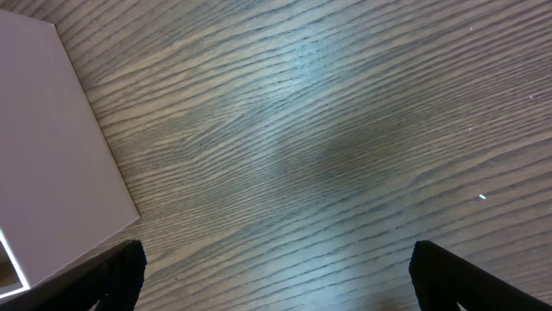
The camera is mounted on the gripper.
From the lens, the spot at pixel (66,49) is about 9.5 inches away.
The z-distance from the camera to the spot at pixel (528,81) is 7.5 inches.
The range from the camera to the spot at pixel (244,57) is 8.6 inches.
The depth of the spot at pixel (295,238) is 9.5 inches.
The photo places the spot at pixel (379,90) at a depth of 8.2 inches.
